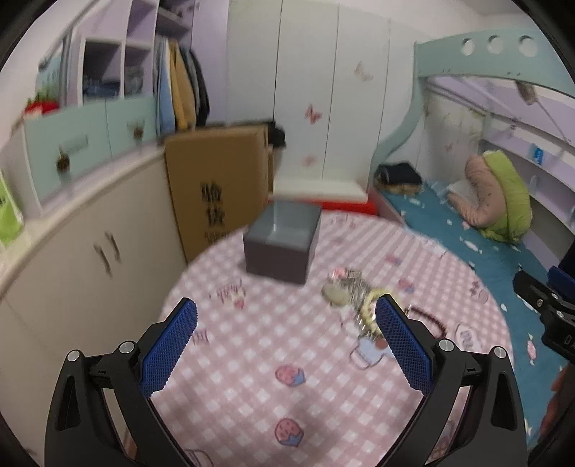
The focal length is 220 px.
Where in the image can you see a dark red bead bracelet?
[427, 319]

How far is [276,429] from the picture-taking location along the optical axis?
153mm

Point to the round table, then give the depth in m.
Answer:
(251, 359), 0.220 m

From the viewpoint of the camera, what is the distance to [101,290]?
1.687ft

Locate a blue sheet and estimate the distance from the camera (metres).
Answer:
(466,233), 1.023 metres

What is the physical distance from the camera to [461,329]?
0.23m

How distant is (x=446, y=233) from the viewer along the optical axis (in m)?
1.00

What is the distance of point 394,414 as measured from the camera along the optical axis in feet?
0.51

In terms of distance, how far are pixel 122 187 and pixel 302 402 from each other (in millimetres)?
805

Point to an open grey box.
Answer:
(281, 238)

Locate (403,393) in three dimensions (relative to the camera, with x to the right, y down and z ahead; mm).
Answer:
(132, 171, 175)

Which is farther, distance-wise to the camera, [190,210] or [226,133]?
[190,210]

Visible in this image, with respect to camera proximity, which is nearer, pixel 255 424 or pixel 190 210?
pixel 255 424

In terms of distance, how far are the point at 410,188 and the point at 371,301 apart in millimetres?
1403

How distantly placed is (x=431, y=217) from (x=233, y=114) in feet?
4.87

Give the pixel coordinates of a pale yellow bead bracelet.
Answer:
[366,305]

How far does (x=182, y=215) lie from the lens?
1.02 metres

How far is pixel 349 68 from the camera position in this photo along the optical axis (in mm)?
1166

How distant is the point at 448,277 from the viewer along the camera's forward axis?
0.33 metres

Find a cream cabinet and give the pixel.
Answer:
(72, 252)

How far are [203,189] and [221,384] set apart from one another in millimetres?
895

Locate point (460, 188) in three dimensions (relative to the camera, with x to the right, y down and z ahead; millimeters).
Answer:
(1299, -374, 1223)

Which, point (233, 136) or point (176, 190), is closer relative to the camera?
point (233, 136)
